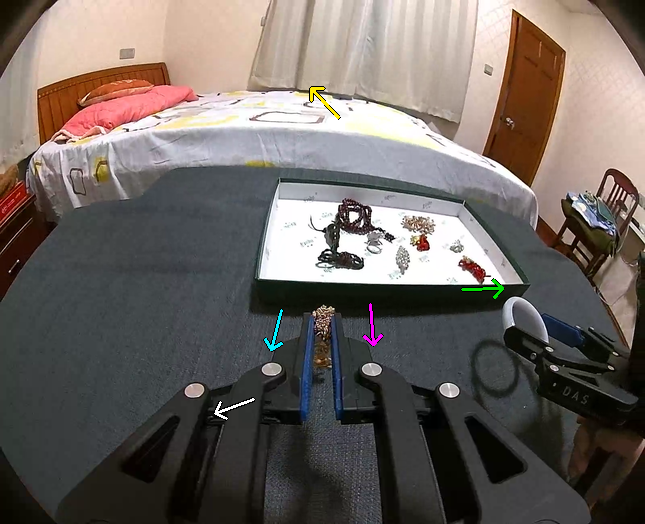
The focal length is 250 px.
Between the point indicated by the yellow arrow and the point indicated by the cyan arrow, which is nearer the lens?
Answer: the point indicated by the cyan arrow
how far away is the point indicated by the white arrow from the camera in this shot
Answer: 6.1 centimeters
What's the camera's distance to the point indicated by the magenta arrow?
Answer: 20.0 centimeters
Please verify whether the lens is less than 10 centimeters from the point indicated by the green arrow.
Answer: no
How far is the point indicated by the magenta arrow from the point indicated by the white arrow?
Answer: 16.0 centimeters
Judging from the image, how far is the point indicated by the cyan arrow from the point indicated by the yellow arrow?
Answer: 183.1 centimeters
